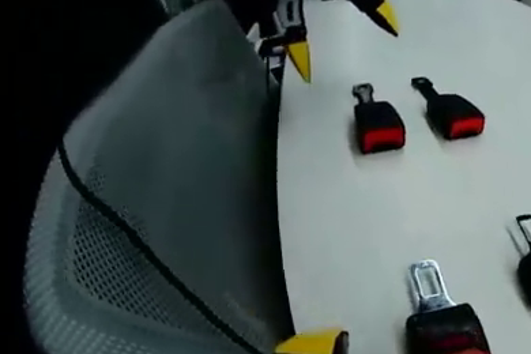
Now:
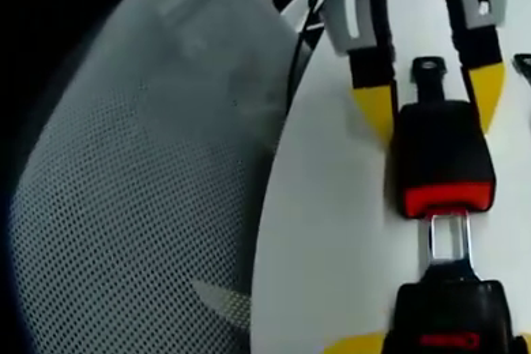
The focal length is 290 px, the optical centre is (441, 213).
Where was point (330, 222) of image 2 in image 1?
[321, 161]
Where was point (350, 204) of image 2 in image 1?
[331, 153]
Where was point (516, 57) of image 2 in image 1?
[413, 80]
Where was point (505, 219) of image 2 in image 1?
[412, 151]
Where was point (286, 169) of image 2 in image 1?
[287, 142]
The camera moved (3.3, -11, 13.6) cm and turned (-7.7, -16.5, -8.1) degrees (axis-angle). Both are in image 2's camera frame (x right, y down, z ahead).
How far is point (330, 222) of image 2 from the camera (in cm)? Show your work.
Same point in image 1: (321, 161)
Lens distortion: too large to triangulate
Depth ≈ 15.8 cm
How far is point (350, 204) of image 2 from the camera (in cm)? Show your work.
Same point in image 1: (331, 153)
Lens distortion: too large to triangulate
Depth ≈ 16.4 cm
